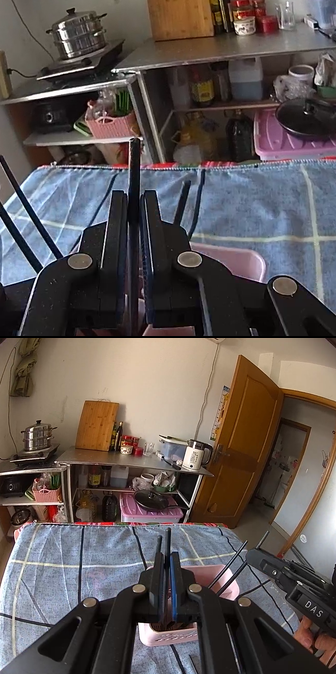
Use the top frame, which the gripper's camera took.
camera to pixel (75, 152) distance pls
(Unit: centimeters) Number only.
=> 157.3
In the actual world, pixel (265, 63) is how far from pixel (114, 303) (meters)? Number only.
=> 1.460
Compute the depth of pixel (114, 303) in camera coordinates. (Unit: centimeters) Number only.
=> 7.1
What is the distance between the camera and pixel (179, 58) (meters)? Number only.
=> 1.091
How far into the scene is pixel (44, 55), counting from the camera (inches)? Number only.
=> 61.2
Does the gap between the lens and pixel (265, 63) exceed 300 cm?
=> no
